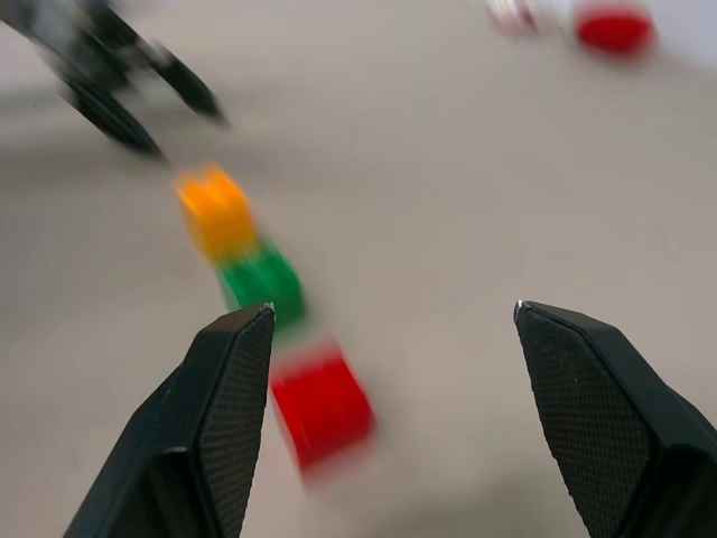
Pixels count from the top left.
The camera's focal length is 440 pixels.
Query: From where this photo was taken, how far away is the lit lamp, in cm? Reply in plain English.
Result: I can't tell, because I don't see any lit lamp.
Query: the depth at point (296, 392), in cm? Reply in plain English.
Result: 15.5 centimeters, roughly.
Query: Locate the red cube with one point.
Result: (322, 407)
